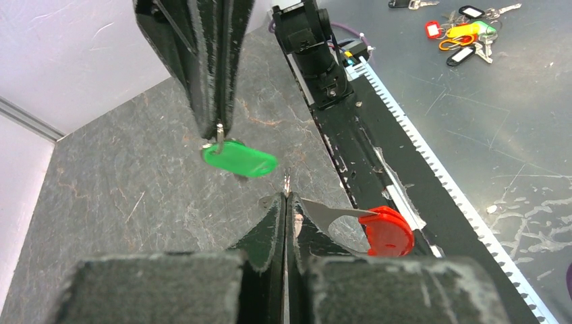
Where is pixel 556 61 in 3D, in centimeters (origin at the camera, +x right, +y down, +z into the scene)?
(37.0, -14.2, 40.3)

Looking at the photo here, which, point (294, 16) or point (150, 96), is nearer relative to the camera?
point (294, 16)

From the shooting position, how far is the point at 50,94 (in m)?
0.778

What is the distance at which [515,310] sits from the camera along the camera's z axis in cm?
28.8

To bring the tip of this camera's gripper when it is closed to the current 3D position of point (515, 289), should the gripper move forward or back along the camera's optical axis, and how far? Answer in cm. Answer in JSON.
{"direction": "forward", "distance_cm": 14.7}

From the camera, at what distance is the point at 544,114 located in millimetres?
372

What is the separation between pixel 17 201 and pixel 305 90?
75.1 cm

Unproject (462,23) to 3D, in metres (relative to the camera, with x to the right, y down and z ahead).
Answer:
(0.295, -0.240, 0.496)

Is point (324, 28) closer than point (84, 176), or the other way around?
point (324, 28)

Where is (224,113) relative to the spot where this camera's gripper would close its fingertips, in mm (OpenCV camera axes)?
(-29, -42, -10)

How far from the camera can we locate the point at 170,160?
0.604m

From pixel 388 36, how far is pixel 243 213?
16.71 inches

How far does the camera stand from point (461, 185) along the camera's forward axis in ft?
1.208

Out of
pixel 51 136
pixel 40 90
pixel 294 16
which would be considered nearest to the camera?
pixel 294 16

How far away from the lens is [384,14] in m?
0.587

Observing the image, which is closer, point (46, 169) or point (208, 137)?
point (208, 137)

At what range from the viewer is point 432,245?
34.5cm

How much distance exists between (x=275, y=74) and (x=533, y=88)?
0.438 meters

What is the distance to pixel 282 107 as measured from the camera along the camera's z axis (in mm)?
561

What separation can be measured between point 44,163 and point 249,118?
2.139 feet

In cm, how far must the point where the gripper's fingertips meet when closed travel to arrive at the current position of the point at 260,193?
33.4

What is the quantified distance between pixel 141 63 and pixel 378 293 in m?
0.897

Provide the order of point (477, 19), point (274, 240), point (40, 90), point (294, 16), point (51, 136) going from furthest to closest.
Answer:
point (51, 136), point (40, 90), point (477, 19), point (294, 16), point (274, 240)

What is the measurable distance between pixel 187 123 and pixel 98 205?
25.7 cm

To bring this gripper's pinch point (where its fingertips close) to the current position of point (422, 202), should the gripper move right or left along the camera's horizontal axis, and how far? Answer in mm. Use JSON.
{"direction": "right", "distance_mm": 172}

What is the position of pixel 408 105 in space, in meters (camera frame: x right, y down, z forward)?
(0.186, -0.090, 0.458)

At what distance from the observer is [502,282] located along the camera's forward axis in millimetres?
302
